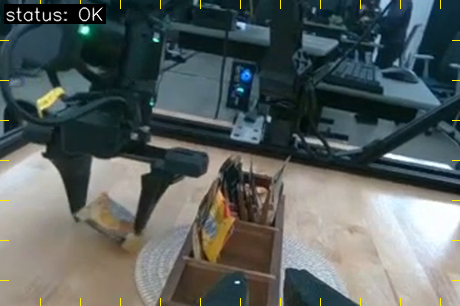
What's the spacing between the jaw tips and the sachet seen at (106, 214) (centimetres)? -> 35.4
